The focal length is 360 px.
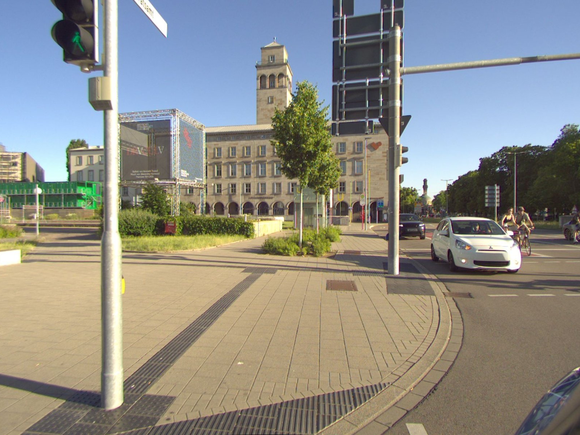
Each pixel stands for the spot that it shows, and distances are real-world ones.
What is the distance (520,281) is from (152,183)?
24327 millimetres

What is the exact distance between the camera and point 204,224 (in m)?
21.0

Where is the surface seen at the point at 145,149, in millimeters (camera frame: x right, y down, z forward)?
(-10685, -4799, 25937)

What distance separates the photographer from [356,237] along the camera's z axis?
72.4 ft

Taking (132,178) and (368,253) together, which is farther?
(132,178)

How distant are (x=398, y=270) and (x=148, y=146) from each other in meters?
22.0

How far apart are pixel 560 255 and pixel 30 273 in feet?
54.6

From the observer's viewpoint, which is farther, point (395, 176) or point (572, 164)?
point (572, 164)

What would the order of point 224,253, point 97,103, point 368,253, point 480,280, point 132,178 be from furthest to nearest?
point 132,178
point 368,253
point 224,253
point 480,280
point 97,103

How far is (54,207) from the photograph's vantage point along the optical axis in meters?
76.5

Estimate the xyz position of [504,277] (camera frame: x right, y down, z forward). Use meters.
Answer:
(5.07, 1.36, 8.87)

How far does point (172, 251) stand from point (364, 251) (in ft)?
24.4

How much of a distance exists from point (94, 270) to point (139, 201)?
19080 millimetres

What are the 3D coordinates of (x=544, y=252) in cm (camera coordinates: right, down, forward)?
(969, 127, 1431)

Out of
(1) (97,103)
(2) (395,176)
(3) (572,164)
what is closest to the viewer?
(1) (97,103)

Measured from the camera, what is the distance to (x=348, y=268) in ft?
33.1

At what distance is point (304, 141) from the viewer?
520 inches

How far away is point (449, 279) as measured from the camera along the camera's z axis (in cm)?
866

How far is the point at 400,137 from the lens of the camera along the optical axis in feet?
31.4

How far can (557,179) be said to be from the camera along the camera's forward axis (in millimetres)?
68841

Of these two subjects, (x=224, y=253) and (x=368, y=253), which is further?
(x=368, y=253)

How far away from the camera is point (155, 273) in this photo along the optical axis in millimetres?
8674

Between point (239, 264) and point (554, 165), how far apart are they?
7844 centimetres
